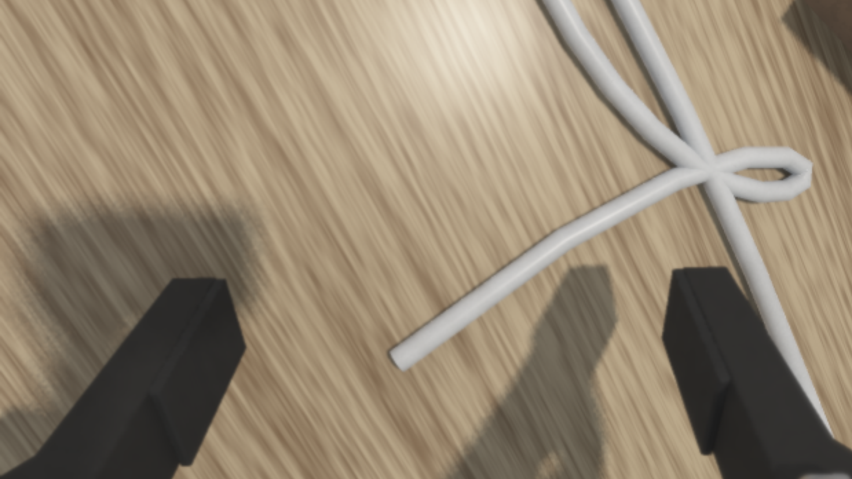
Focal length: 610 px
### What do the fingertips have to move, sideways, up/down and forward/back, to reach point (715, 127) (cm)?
right 7.1, up 1.6, forward 5.6

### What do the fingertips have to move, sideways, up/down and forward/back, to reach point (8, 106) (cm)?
left 9.5, up 3.7, forward 2.4

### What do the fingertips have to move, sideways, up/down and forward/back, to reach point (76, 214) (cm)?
left 8.4, up 1.4, forward 1.6

